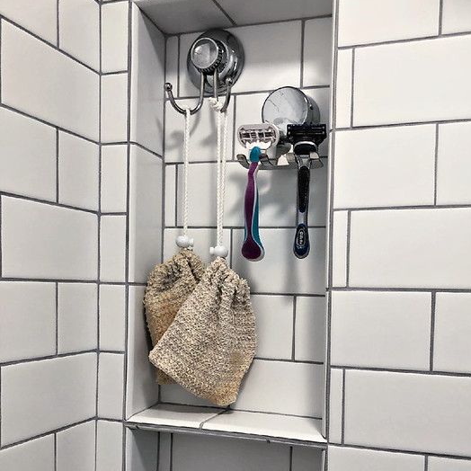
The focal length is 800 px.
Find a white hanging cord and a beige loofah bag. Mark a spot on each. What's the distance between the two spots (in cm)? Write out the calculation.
White hanging cord: at (220, 179), depth ≈ 84.5 cm
Beige loofah bag: at (212, 319), depth ≈ 82.0 cm
Difference in the image plane ≈ 14.8 cm
Depth difference = 84.5 − 82.0 = 2.5 cm
Total distance = √(difference in the image plane² + depth difference²) = √(14.8² + 2.5²) = 15.0 cm
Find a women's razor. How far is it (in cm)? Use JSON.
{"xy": [251, 199], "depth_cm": 80.8}
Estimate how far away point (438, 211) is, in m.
0.742
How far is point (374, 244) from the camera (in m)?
0.760
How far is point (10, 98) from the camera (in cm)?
71.8
